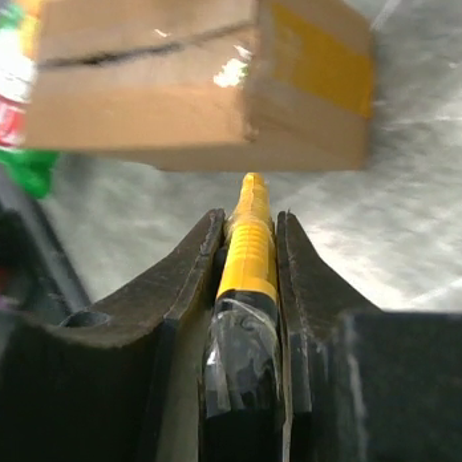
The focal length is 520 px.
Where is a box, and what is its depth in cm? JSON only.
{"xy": [213, 59], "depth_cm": 27.2}
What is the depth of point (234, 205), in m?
0.43
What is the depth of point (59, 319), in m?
0.53
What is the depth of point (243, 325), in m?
0.09
